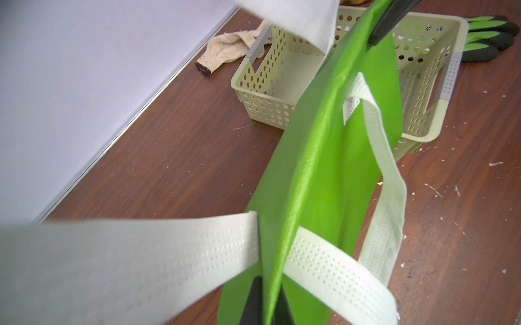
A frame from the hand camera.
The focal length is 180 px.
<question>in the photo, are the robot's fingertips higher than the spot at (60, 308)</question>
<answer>Yes.</answer>
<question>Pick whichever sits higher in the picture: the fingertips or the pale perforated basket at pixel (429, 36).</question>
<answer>The pale perforated basket at pixel (429, 36) is higher in the picture.</answer>
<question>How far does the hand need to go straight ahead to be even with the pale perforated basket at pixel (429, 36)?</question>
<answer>About 29.3 centimetres.</answer>
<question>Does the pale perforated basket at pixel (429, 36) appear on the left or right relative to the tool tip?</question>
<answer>I'd say right.</answer>
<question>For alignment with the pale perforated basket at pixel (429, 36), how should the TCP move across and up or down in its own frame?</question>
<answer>Shift 27.1 centimetres to the right and 14.4 centimetres up.</answer>
